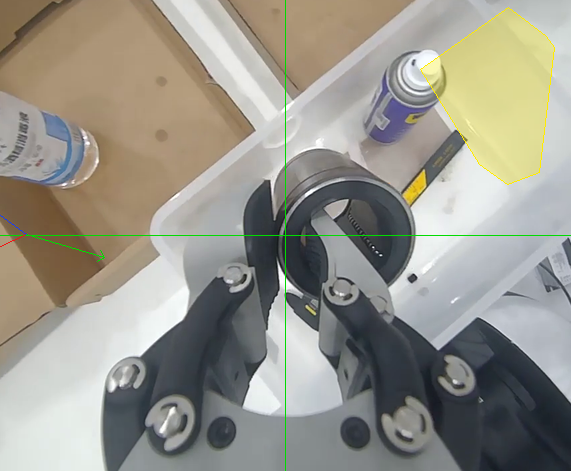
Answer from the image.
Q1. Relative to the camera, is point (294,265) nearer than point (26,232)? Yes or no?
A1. yes

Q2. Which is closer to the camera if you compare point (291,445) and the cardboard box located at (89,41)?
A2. point (291,445)

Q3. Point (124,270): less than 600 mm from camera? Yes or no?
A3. yes

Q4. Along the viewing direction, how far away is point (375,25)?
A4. 305 mm

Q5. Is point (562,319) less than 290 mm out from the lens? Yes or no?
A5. no

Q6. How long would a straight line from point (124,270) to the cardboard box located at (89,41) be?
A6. 254 mm

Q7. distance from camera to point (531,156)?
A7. 277 mm

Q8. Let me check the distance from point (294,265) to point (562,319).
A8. 843 mm

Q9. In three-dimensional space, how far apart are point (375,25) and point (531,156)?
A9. 197 mm

